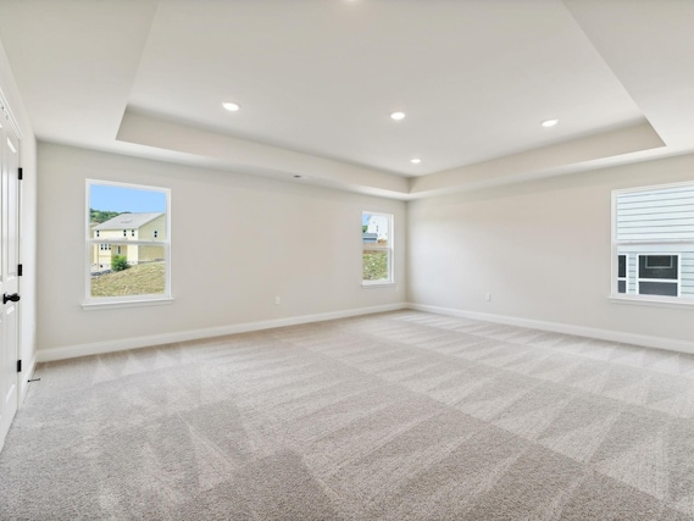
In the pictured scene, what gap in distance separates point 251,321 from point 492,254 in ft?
14.1

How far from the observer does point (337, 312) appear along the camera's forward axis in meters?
6.47

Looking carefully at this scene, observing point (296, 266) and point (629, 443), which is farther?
point (296, 266)

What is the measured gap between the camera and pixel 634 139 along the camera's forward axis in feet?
12.9

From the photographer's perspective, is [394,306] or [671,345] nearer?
[671,345]

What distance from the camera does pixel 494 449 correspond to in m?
2.10

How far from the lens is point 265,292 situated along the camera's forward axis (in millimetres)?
5574

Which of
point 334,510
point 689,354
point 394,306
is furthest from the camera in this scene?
point 394,306

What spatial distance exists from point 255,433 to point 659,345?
5064 mm

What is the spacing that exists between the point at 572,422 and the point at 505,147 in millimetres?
3692

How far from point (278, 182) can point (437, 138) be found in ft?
8.69

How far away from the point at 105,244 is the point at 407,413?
4.13m

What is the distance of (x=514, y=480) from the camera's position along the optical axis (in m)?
1.81

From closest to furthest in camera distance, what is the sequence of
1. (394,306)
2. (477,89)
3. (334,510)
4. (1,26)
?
(334,510) → (1,26) → (477,89) → (394,306)

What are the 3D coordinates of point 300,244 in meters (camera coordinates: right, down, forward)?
(-0.80, -0.28, 5.98)

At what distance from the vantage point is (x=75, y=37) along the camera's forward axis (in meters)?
2.04

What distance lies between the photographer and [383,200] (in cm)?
717

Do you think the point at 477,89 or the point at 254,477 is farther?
the point at 477,89

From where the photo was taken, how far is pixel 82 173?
4150mm

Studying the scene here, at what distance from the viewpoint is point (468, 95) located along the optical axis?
10.6 feet

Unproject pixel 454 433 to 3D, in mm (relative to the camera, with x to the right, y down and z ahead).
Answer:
(735, 1180, 2293)

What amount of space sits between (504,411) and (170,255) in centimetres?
439

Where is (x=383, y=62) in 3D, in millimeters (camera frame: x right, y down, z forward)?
(295, -1565, 2687)
